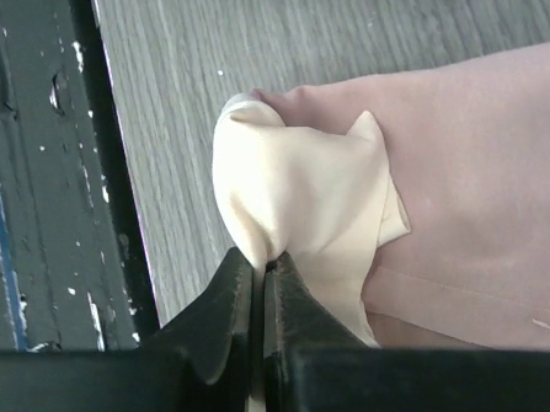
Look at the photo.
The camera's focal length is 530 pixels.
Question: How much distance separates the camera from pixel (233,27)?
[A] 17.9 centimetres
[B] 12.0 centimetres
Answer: A

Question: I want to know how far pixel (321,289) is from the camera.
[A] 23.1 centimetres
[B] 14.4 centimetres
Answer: B

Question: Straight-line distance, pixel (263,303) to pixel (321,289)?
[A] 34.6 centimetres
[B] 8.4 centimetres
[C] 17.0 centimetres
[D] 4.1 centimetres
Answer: D

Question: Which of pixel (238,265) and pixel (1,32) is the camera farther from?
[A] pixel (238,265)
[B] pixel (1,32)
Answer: B

